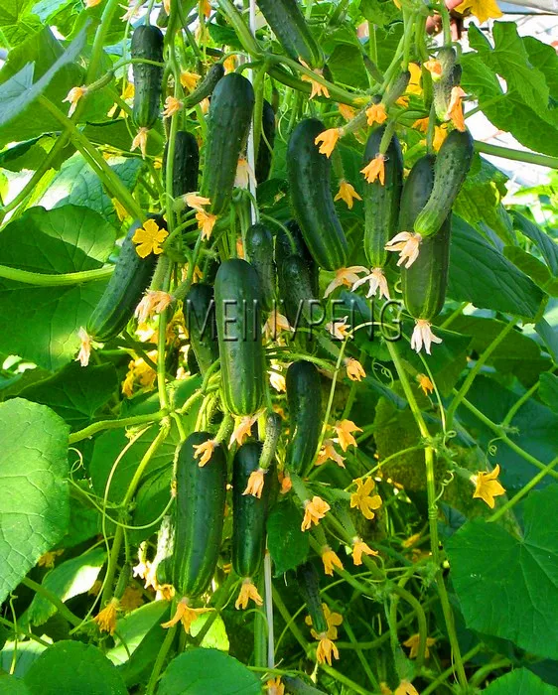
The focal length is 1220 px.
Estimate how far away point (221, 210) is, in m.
0.814
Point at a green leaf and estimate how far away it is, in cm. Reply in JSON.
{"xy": [488, 276], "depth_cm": 102.4}
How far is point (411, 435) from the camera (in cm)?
125.1
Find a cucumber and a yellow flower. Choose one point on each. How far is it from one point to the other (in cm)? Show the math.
Cucumber: at (199, 517), depth ≈ 82.1 cm
Yellow flower: at (184, 616), depth ≈ 83.7 cm
Gap in the image plane ≈ 7.0 cm
Depth gap = 83.7 - 82.1 = 1.6 cm
Straight-line distance = sqrt(gap in the image plane^2 + depth gap^2) = sqrt(7.0^2 + 1.6^2) = 7.2 cm
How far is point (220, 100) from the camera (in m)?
0.810
